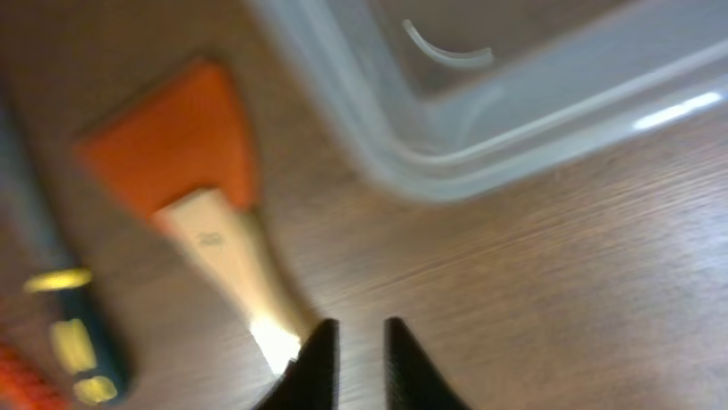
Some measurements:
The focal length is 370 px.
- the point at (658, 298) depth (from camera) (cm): 18.4
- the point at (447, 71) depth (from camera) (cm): 16.5
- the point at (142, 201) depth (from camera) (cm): 21.4
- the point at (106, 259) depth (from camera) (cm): 23.6
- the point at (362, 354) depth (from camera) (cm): 22.6
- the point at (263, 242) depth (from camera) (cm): 21.2
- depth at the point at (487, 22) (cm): 15.6
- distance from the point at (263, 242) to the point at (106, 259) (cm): 11.2
